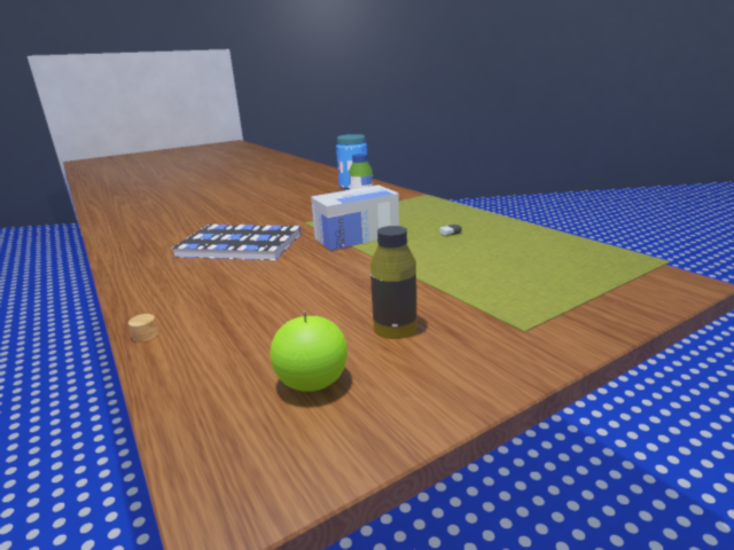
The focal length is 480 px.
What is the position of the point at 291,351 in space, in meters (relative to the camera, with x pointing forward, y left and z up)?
(0.395, 0.062, -0.063)

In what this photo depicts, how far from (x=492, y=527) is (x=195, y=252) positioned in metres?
0.83

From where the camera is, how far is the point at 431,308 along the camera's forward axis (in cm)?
55.7

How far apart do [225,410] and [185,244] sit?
42.4 cm

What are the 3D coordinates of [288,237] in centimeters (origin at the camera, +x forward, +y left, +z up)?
(77.0, 12.6, 6.0)

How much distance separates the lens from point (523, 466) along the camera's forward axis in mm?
1168

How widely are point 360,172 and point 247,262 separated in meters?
0.34

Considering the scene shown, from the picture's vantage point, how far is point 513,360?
1.492ft

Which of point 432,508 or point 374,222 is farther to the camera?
point 432,508

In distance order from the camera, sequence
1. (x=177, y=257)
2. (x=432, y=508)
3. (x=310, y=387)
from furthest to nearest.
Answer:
(x=432, y=508) > (x=177, y=257) > (x=310, y=387)

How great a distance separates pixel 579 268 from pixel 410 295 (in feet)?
0.93

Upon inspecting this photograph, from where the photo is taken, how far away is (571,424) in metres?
1.29

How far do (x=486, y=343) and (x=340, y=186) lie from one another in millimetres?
715

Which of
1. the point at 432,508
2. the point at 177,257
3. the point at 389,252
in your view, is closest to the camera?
the point at 389,252

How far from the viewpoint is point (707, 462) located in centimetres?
115.3

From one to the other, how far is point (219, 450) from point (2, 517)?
1.12 meters

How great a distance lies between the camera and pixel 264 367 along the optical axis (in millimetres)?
465

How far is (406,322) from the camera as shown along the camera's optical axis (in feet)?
1.62

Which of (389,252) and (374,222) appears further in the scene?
(374,222)

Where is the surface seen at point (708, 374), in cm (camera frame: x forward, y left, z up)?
(146.2, -103.6, -30.1)

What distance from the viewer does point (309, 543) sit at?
0.31 m

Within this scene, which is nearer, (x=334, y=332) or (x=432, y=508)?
(x=334, y=332)

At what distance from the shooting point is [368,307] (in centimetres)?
56.8
